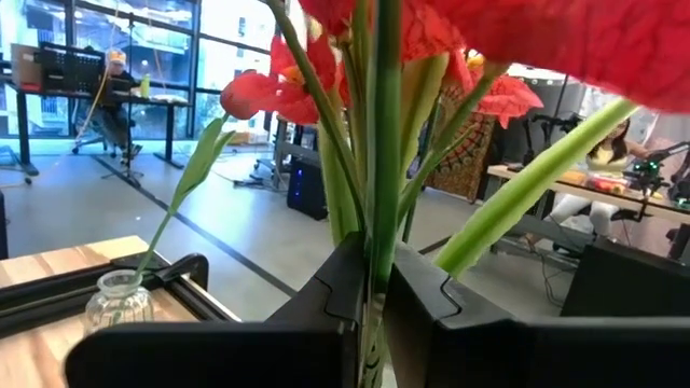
the spot at pixel 142,198 observed depth	3.02 m
farther target (the spot at pixel 176,39, the spot at pixel 555,218)	the spot at pixel 176,39
depth reading for the spot at pixel 215,207	3.27 m
